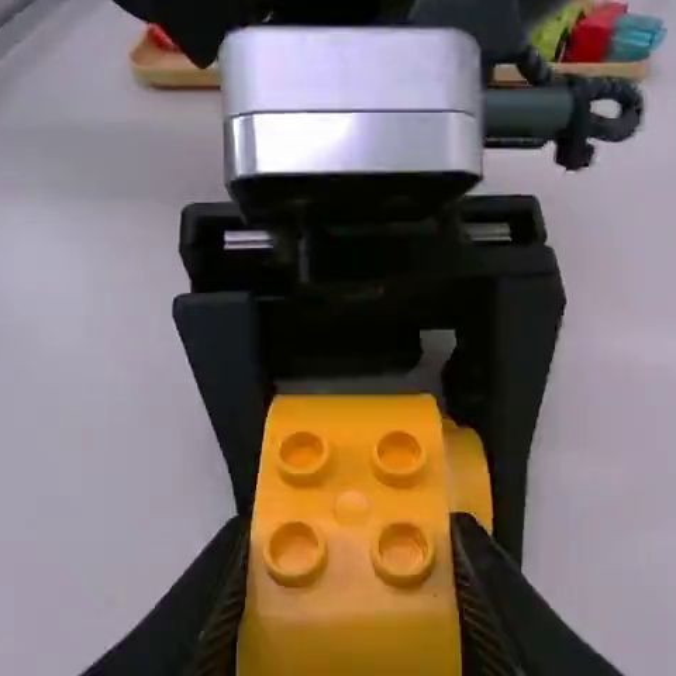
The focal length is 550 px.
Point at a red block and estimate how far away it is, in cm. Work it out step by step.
Location: (592, 34)
Edge pixels: (576, 24), (610, 39)
Size in pixels = sqrt((610 - 576)**2 + (39 - 24)**2) = 37 px
Real size ~ 2.6 cm
Distance = focal length * real size / size in pixels = 550 * 2.6 / 37 = 38.6 cm
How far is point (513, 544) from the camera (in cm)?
14.4
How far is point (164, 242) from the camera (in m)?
0.266
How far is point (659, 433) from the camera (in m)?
0.188
